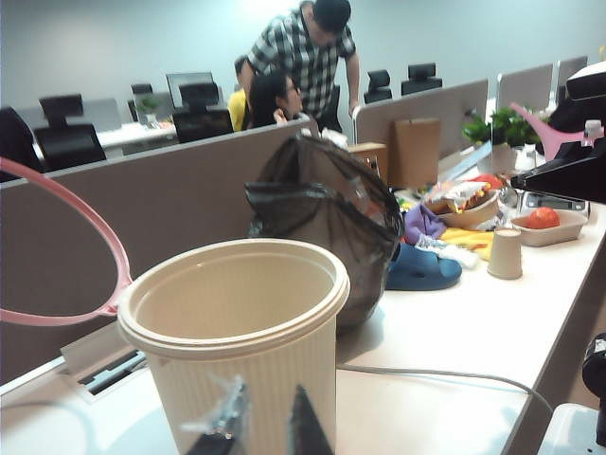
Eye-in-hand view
A ruler laid along the paper cup located at column 505, row 255 would read about 113mm.
The paper cup located at column 505, row 255 lies at a distance from the bag located at column 322, row 218 of about 521mm.
Of the can located at column 189, row 378 and the paper cup located at column 505, row 255, the more remote from the camera is the paper cup.
Between the dark blue slipper located at column 423, row 268 and the bag located at column 322, row 218, the more distant from the lens is the dark blue slipper.
